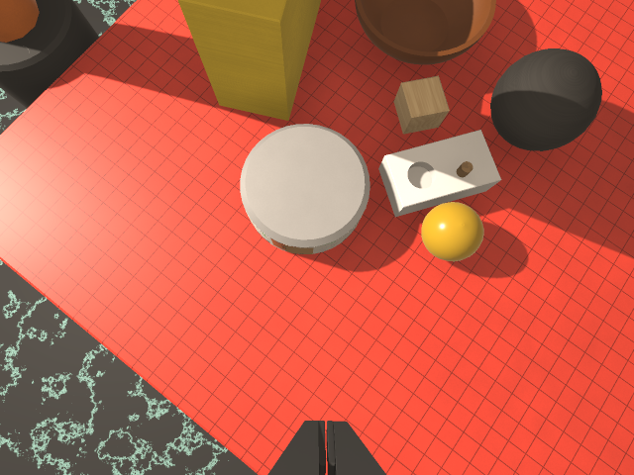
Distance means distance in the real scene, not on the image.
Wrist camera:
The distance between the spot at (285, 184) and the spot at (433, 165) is 0.102 m.
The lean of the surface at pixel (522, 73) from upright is 39°.
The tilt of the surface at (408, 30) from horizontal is 0°.
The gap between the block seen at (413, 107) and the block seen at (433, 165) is 0.019 m.
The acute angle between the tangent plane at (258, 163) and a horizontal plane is 0°.
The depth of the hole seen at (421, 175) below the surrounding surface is 0.009 m.
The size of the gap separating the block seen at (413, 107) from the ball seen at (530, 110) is 0.030 m.
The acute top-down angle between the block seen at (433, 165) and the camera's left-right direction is 16°.
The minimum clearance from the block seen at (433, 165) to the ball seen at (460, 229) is 0.004 m.
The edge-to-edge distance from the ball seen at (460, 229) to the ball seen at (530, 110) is 0.058 m.
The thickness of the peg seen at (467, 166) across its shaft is 0.008 m.
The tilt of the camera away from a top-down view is 12°.
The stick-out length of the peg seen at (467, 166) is 0.009 m.
